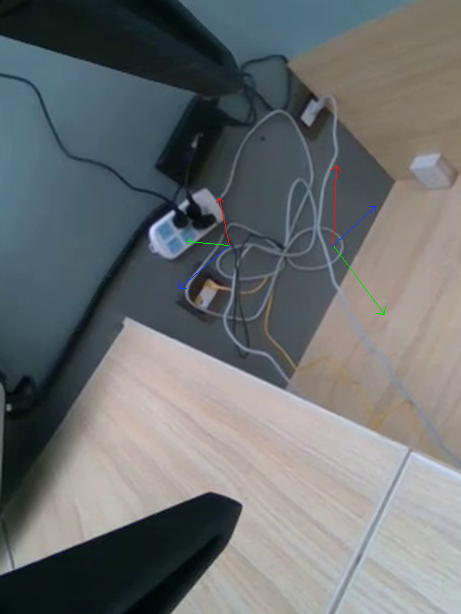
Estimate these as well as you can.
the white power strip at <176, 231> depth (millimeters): 1048
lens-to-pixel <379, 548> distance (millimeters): 434
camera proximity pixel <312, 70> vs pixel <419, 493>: pixel <419, 493>
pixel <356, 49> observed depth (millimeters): 998
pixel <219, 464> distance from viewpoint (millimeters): 613
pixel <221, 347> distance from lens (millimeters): 1146
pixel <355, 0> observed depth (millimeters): 1218
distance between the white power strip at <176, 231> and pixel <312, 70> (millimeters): 455
